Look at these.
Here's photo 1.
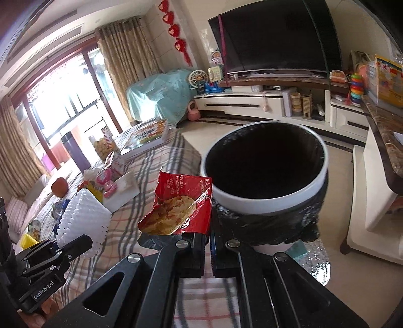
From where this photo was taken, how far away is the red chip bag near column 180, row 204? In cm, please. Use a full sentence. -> The estimated depth of the red chip bag near column 180, row 204 from the camera is 12.9 cm.
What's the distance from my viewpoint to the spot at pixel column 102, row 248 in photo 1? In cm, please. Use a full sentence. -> The spot at pixel column 102, row 248 in photo 1 appears at a camera distance of 19.9 cm.
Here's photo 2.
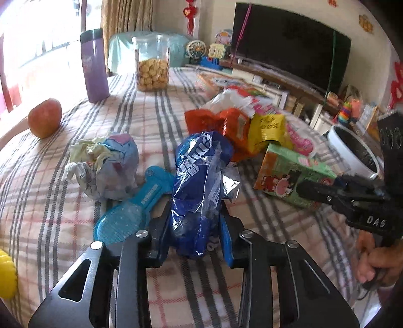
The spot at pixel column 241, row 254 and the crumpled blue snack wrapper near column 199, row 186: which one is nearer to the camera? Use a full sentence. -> Looking at the spot at pixel column 241, row 254 and the crumpled blue snack wrapper near column 199, row 186, what sits nearer the lens is the spot at pixel column 241, row 254.
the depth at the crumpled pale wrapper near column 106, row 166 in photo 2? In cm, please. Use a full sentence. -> The crumpled pale wrapper near column 106, row 166 in photo 2 lies at roughly 11.1 cm from the camera.
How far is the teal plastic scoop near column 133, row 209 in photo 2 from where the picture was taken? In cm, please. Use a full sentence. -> The teal plastic scoop near column 133, row 209 in photo 2 lies at roughly 11.9 cm from the camera.
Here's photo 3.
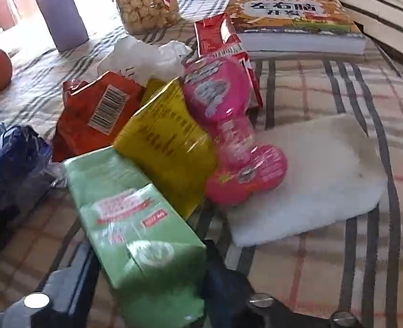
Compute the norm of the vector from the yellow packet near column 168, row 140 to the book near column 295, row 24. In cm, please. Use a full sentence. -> The distance from the yellow packet near column 168, row 140 to the book near column 295, row 24 is 22.9 cm.
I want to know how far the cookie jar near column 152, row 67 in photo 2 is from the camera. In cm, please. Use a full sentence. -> From where the picture was taken, the cookie jar near column 152, row 67 in photo 2 is about 31.2 cm away.
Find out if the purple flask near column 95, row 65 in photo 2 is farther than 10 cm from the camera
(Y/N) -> Y
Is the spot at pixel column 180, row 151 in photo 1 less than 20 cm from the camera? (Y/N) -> N
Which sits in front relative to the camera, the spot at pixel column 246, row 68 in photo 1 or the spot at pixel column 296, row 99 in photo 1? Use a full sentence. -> Between the spot at pixel column 296, row 99 in photo 1 and the spot at pixel column 246, row 68 in photo 1, the nearer to the camera turns out to be the spot at pixel column 296, row 99 in photo 1.
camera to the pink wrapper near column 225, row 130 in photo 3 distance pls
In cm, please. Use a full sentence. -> Seen from the camera, the pink wrapper near column 225, row 130 in photo 3 lies at a depth of 13.2 cm.
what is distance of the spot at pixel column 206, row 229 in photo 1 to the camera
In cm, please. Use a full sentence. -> Along the camera's viewing axis, the spot at pixel column 206, row 229 in photo 1 is 9.7 cm out.
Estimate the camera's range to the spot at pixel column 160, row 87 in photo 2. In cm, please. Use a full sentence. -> The camera is separated from the spot at pixel column 160, row 87 in photo 2 by 36.0 cm.
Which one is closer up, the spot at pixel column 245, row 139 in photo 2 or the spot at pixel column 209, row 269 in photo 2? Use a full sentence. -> Of the spot at pixel column 245, row 139 in photo 2 and the spot at pixel column 209, row 269 in photo 2, the lower depth value goes to the spot at pixel column 209, row 269 in photo 2.
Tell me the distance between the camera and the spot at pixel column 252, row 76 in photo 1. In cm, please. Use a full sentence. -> The photo places the spot at pixel column 252, row 76 in photo 1 at a depth of 122.2 cm.
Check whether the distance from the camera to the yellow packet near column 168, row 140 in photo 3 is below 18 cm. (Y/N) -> Y
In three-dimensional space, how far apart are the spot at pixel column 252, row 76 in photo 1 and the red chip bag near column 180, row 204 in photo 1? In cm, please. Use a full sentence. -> The spot at pixel column 252, row 76 in photo 1 and the red chip bag near column 180, row 204 in photo 1 sit about 151.6 cm from each other.
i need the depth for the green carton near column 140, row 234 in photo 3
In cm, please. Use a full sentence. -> The green carton near column 140, row 234 in photo 3 has a depth from the camera of 9.4 cm.
